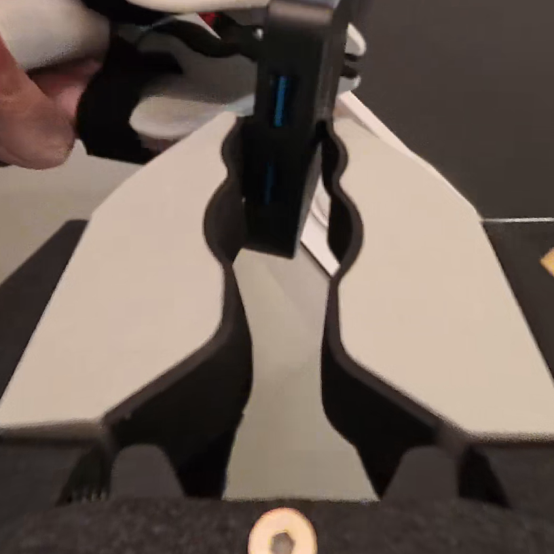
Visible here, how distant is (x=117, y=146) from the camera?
177mm

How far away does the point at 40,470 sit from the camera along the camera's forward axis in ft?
0.21

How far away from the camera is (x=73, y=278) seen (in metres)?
0.08

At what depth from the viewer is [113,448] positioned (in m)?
0.07

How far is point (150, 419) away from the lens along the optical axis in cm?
6.9

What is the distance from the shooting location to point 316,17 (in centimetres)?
10.0

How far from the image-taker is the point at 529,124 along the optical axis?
14.86 inches
